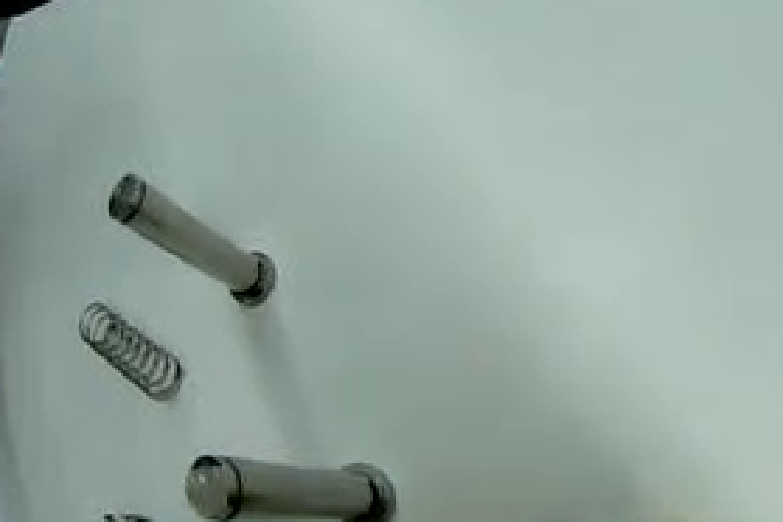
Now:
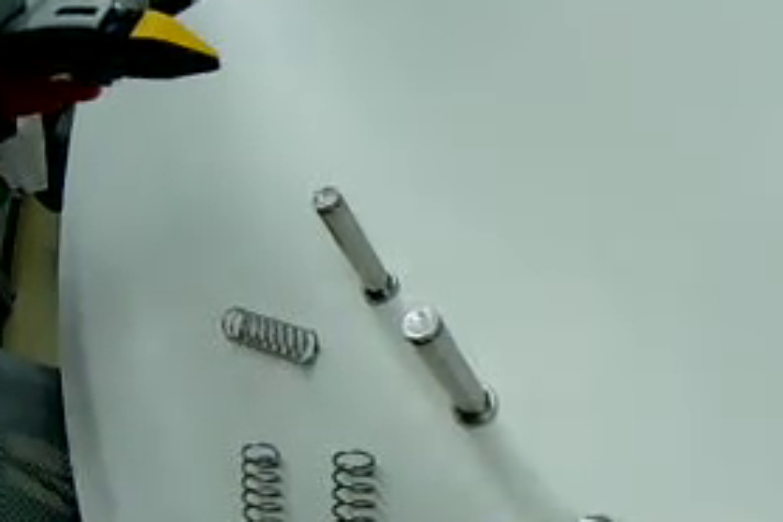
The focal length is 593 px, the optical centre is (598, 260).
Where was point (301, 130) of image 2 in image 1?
[202, 20]
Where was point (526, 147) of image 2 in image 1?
[474, 44]
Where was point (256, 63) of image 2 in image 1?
out of view
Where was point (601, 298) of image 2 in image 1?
[561, 337]
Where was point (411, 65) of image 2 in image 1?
out of view
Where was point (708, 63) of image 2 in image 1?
out of view
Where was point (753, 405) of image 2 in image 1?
out of view
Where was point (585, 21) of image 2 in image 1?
out of view
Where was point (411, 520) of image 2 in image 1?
out of view
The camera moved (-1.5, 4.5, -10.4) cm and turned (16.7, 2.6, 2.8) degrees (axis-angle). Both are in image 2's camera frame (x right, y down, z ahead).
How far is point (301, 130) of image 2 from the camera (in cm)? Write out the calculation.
Same point in image 1: (202, 20)
Lens distortion: too large to triangulate
Depth by eye ≈ 33.9 cm
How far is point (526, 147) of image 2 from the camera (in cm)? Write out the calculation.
Same point in image 1: (474, 44)
Lens distortion: too large to triangulate
Depth by eye ≈ 29.9 cm
